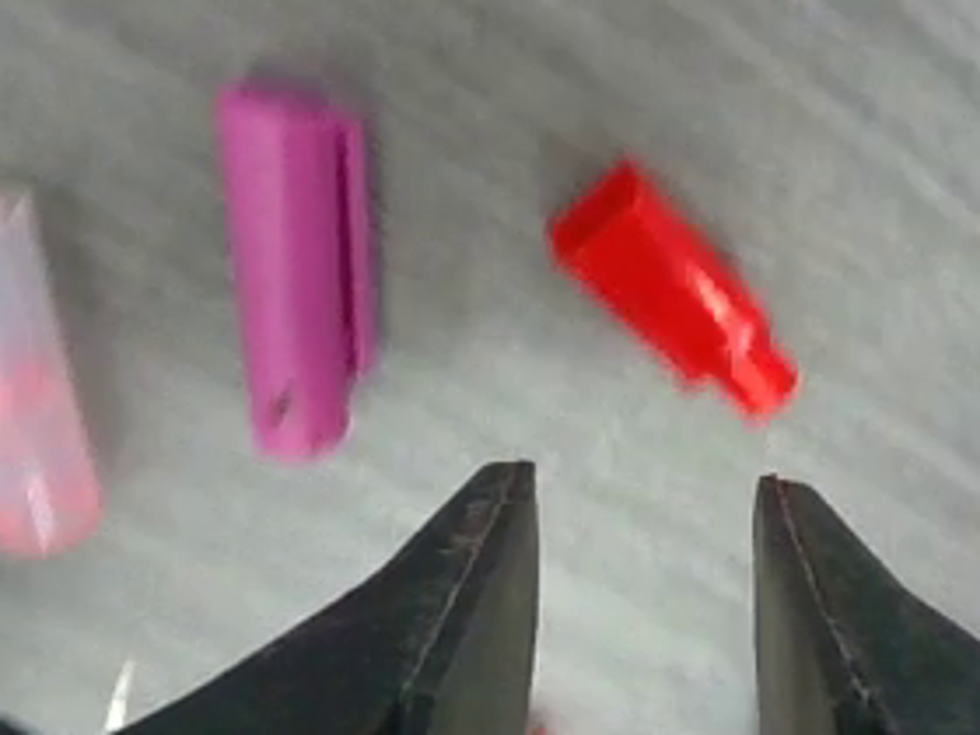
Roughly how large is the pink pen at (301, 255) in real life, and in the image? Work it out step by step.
Physical size ≈ 4.1 cm
Endpoints: (285, 88), (321, 454)
Size in pixels = √((321 − 285)² + (454 − 88)²) = 368 px
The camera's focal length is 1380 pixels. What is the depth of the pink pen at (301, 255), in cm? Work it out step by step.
Distance from the camera = focal length × physical size / size in pixels = 1380 × 4.1 / 368 = 15.4 cm
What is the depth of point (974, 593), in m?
0.198
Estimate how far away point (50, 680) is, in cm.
17.2
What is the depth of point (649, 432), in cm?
17.4
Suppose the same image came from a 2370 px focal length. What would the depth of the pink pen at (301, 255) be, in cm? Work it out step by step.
Distance from the camera = focal length × physical size / size in pixels = 2370 × 4.1 / 368 = 26.4 cm
